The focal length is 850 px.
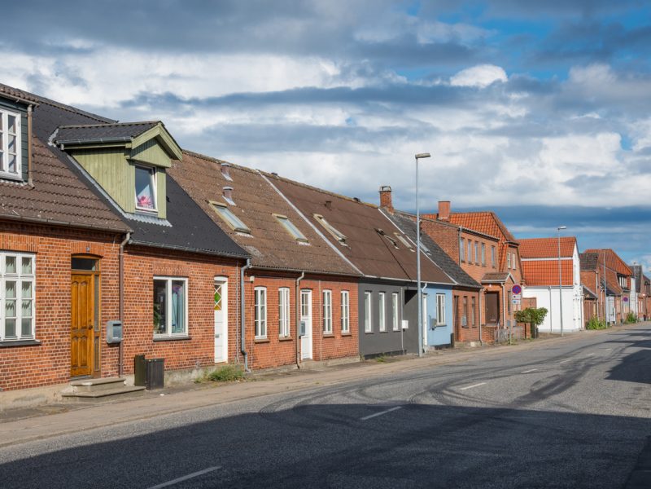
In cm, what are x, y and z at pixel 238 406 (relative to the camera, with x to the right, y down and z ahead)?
(-176, 328, 1722)

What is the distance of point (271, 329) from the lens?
26328 mm

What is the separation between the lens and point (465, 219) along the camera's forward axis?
2382 inches

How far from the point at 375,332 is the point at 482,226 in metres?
27.5

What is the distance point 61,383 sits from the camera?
57.7 feet

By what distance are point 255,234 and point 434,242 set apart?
23.6 metres

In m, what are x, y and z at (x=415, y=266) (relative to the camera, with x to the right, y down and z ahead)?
(4.24, 1.02, 40.03)

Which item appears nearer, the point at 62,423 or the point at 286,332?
the point at 62,423

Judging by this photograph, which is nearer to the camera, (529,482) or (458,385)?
(529,482)

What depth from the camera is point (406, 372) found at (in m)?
27.1

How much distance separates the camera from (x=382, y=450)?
36.3ft

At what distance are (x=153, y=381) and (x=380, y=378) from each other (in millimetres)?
7002

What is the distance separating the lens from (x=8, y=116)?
58.0 feet

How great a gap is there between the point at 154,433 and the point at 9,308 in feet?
17.4

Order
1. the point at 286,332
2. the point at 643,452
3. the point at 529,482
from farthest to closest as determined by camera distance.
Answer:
1. the point at 286,332
2. the point at 643,452
3. the point at 529,482

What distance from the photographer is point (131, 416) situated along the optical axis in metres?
15.3

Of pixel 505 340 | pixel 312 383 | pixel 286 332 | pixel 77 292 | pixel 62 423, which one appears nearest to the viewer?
pixel 62 423

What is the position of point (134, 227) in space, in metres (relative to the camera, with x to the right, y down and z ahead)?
(-4.57, -0.40, 20.34)

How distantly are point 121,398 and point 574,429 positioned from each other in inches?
391

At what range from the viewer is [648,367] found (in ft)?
86.5

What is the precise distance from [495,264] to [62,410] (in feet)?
149

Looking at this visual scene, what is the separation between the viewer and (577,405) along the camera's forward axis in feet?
53.3
